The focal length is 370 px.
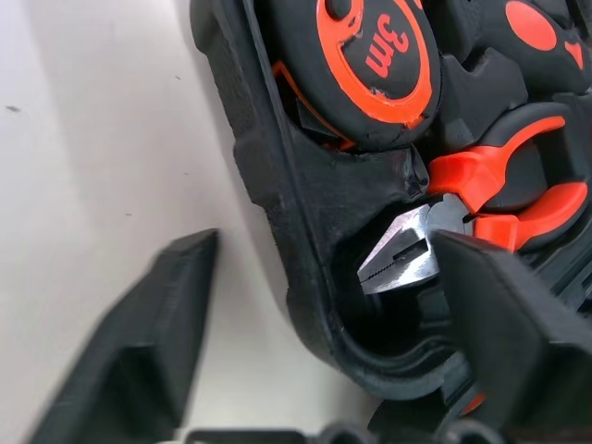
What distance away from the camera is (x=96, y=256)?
0.274 ft

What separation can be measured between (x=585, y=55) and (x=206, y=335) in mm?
203

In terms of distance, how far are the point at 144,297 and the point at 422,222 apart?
7.8 centimetres

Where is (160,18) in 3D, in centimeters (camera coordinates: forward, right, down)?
(10.0, -3.7, -5.8)

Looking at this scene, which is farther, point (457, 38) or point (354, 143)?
point (457, 38)

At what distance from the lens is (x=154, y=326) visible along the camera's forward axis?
64 mm

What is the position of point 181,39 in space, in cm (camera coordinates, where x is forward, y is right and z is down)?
(10.2, -3.2, -5.3)

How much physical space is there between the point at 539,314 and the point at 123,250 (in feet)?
0.287

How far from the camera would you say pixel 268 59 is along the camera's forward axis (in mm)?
88

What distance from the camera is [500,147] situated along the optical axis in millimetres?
123

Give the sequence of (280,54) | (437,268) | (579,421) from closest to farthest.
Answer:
(579,421)
(280,54)
(437,268)

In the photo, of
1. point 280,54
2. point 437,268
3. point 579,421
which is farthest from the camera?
point 437,268

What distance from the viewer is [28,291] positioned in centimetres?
7.7

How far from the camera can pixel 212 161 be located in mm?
102

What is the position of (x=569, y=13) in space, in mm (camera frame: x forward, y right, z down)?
(167, 129, -100)

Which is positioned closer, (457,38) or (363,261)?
(363,261)

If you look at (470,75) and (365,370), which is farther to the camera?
(470,75)

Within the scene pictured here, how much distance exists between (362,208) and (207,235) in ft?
0.136

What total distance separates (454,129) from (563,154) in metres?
0.058

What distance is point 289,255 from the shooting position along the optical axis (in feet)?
0.293

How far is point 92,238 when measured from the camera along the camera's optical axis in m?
0.084

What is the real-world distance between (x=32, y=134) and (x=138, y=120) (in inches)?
0.92

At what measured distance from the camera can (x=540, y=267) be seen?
0.447 feet
